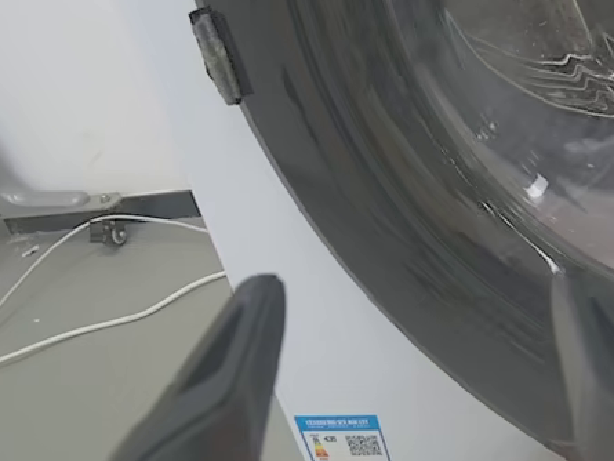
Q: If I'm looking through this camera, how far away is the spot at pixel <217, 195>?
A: 17.4 inches
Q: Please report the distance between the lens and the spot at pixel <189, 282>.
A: 41.8 inches
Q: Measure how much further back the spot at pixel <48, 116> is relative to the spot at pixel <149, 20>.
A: 31.8 inches
